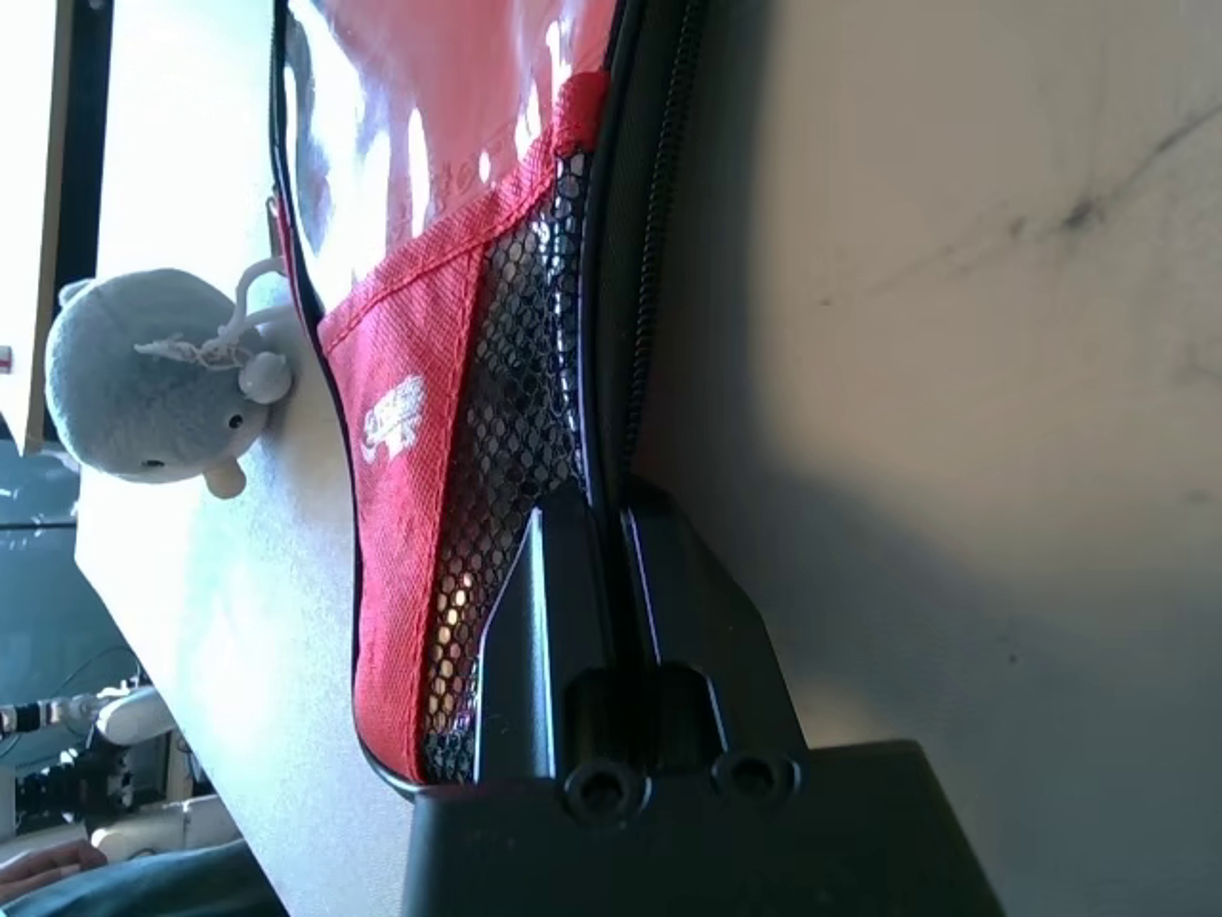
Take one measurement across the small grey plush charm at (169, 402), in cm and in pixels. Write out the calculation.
Physical size ~ 7.6 cm
Edge pixels: (162, 270), (174, 480)
Apparent size = sqrt((174 - 162)**2 + (480 - 270)**2) = 210 px
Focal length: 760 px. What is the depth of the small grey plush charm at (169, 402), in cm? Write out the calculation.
Depth = focal length * physical size / apparent size = 760 * 7.6 / 210 = 27.5 cm
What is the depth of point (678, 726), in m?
0.084
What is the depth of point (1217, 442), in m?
0.089
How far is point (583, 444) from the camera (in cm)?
12.0
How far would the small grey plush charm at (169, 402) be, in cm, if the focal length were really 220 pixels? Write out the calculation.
Depth = focal length * physical size / apparent size = 220 * 7.6 / 210 = 8.0 cm
